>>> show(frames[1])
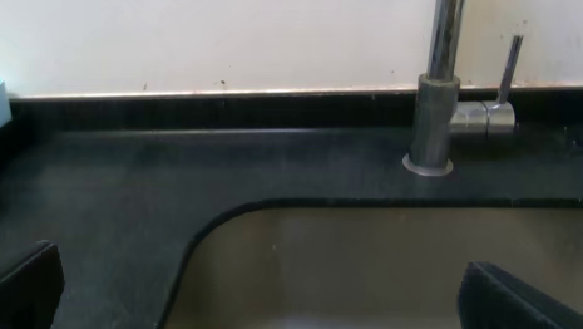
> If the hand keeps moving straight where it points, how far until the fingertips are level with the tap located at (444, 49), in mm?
The approach-axis offset between the TCP and the tap located at (444, 49) is 295 mm.
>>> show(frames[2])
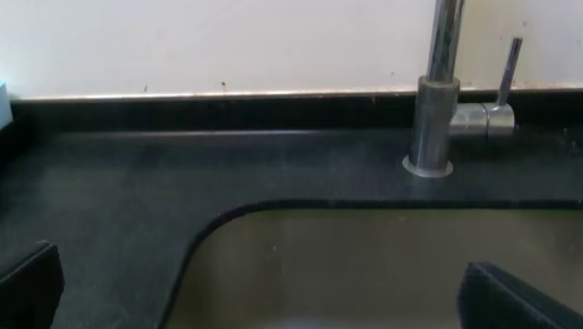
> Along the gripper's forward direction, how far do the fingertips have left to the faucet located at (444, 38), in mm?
Along the gripper's pointing direction, the faucet located at (444, 38) lies ahead of the fingertips by 296 mm.
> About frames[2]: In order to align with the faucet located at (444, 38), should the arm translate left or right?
The faucet located at (444, 38) lies to the gripper's right.
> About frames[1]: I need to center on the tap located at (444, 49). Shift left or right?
Horizontally, the tap located at (444, 49) is offset from the gripper to the right.
